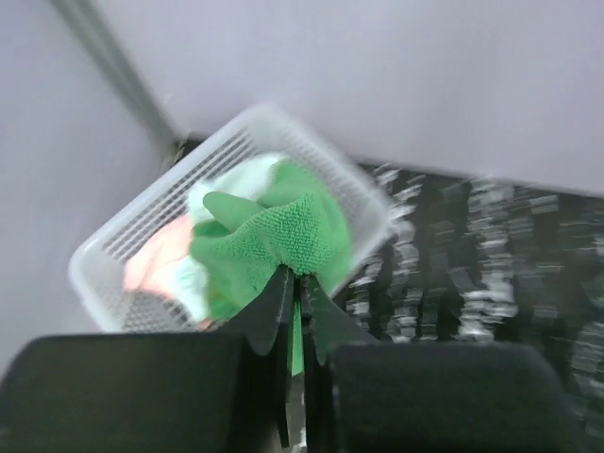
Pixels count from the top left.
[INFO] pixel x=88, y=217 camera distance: 0.501 m
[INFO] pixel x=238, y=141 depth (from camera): 0.537 m
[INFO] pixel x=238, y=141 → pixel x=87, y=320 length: 0.343 m
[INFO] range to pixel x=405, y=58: 0.397 m
